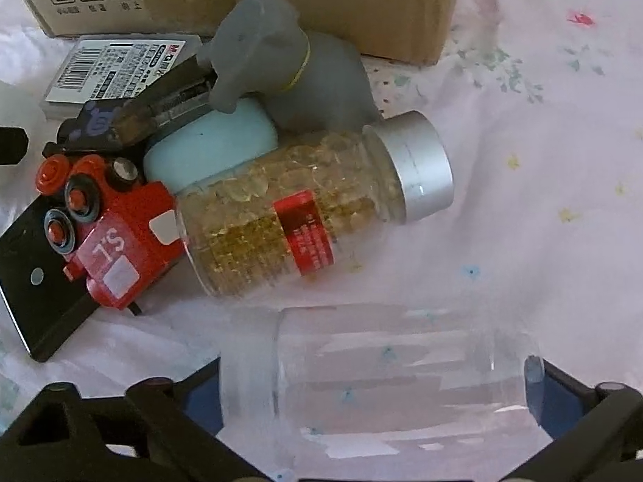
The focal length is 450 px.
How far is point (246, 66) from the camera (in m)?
0.138
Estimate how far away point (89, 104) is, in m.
0.165
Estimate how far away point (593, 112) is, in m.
0.208
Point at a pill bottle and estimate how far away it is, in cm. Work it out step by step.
Location: (304, 207)
Endpoints: (189, 256), (444, 149)
Size in pixels = sqrt((444 - 189)^2 + (256 - 149)^2) = 277 px
True size: about 9.1 cm
Depth = focal length * true size / size in pixels = 450 * 9.1 / 277 = 14.8 cm
